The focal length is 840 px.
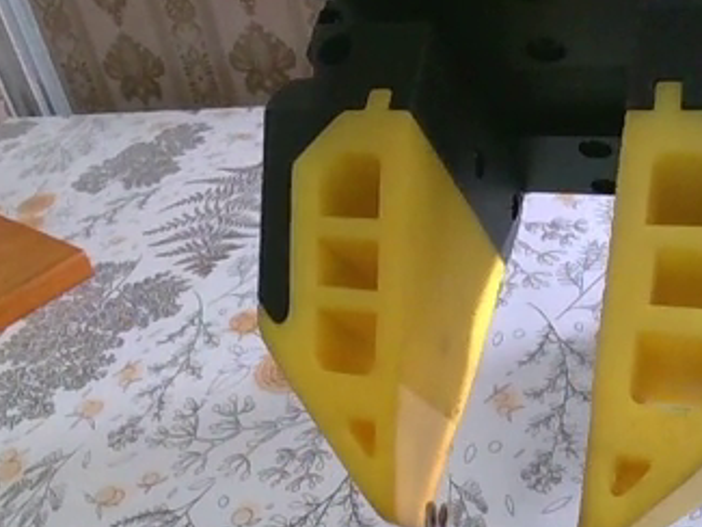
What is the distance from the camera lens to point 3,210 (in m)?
0.67

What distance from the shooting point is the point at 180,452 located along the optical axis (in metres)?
0.40

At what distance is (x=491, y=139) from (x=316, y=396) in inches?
2.48

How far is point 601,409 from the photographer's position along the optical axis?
110 millimetres

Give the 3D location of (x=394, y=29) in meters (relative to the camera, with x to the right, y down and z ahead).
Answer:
(0.007, -0.037, 0.136)

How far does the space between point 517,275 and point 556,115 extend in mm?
316

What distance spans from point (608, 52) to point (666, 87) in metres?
0.03

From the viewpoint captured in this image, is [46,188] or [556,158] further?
[46,188]

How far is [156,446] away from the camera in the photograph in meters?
0.40

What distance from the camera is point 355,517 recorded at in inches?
13.40

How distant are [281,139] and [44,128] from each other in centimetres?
74.3

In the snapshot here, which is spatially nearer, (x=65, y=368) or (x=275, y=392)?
(x=275, y=392)

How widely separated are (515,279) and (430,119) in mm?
337

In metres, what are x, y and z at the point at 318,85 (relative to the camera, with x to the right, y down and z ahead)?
(-0.005, -0.028, 0.137)

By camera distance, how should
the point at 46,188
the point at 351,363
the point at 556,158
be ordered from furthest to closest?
the point at 46,188 > the point at 556,158 > the point at 351,363

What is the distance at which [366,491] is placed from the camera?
4.97 inches

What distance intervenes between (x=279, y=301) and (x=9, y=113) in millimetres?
835

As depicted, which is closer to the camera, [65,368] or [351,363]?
[351,363]

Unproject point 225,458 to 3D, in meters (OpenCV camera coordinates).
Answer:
(-0.056, 0.089, 0.386)

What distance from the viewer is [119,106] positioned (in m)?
0.89

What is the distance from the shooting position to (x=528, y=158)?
0.551 feet

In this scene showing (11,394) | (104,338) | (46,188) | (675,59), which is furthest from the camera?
(46,188)

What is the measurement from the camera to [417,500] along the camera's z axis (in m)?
0.13
